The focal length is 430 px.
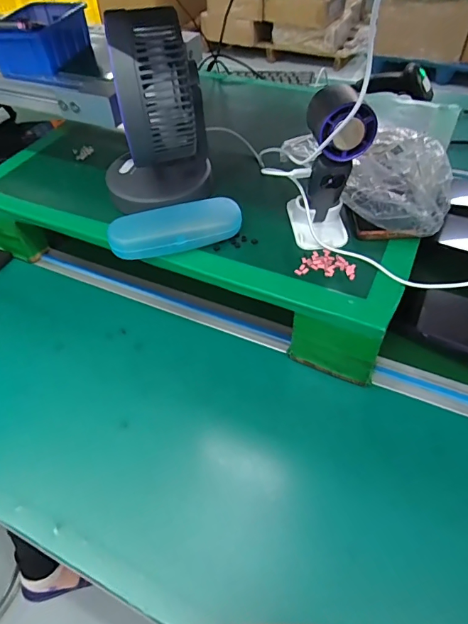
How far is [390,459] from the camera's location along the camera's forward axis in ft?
1.47

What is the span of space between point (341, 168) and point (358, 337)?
6.79 inches

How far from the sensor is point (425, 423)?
46.0 cm

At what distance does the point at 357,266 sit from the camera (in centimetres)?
47.4

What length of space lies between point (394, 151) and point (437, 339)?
0.24 meters

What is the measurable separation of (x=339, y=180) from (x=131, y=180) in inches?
10.49

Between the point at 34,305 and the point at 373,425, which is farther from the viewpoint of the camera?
the point at 34,305

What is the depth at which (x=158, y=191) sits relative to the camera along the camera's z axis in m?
0.55

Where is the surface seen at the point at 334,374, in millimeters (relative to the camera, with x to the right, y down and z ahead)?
(115, 71, 503)

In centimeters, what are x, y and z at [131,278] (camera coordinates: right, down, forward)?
(-15.1, -5.0, 62.5)

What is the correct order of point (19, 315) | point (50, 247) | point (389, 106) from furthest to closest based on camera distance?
1. point (389, 106)
2. point (50, 247)
3. point (19, 315)

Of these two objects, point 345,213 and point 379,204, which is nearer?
point 379,204

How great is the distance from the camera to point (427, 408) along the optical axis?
0.47 metres

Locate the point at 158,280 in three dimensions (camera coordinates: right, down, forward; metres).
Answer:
(-0.109, -0.046, 0.618)

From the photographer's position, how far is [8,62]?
1.890ft

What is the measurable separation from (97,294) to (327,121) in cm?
37.9

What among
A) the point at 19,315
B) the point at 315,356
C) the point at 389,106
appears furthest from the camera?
the point at 389,106

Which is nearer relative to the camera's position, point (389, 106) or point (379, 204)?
point (379, 204)

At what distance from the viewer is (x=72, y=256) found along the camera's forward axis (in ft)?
2.16

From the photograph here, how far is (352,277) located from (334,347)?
0.253ft

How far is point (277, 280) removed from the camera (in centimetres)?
47.3

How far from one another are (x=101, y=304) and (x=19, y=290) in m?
0.13

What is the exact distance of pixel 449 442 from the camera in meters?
0.45
